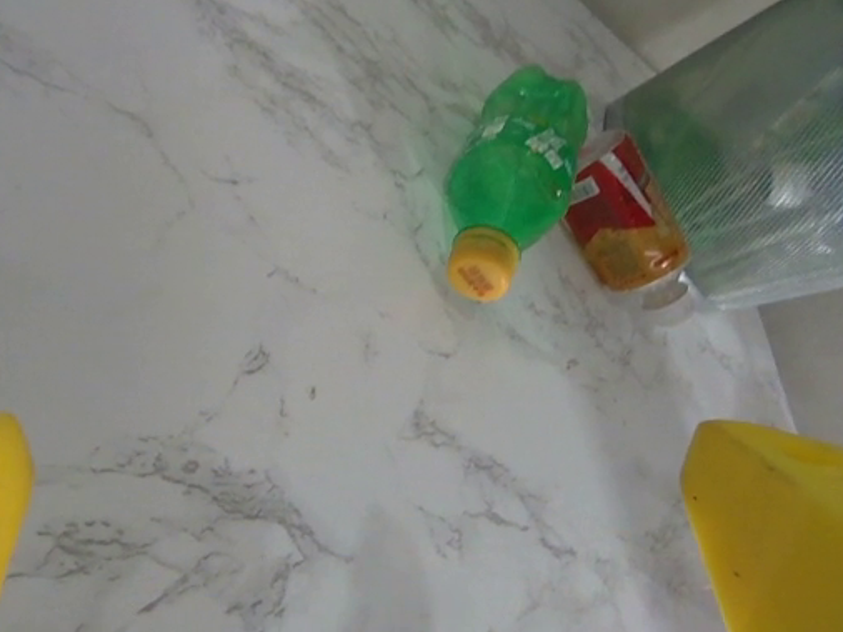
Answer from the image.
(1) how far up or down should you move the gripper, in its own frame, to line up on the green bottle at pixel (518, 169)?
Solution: In the tool frame, the vertical correction needed to align with the green bottle at pixel (518, 169) is 5.0cm down.
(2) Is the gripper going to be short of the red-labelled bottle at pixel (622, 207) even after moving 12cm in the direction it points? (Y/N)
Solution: Y
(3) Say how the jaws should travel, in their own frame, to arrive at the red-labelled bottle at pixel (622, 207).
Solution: It's 16.3cm right, 10.4cm down and 29.7cm forward in the gripper's frame.
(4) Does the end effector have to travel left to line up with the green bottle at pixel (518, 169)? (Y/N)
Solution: N
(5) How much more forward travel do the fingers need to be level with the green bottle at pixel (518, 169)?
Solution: Approx. 22.6cm.
